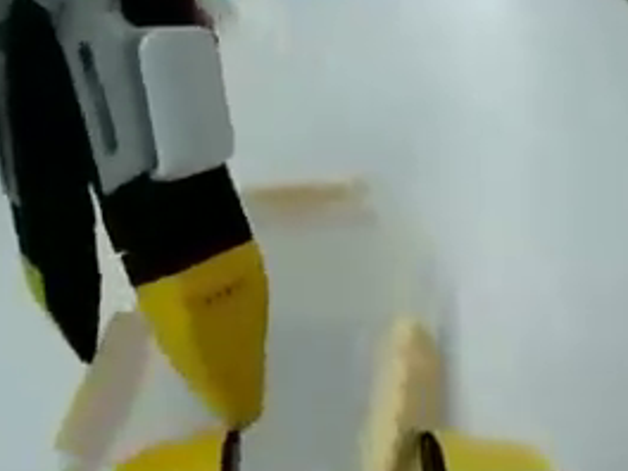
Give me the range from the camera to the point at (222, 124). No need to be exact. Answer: 11cm
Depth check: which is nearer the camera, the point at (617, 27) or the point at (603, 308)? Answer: the point at (603, 308)
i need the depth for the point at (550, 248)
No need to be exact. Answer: 21cm
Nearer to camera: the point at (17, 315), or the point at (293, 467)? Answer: the point at (293, 467)
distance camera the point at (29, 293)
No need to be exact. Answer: 35cm
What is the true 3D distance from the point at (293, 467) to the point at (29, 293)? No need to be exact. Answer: 27cm
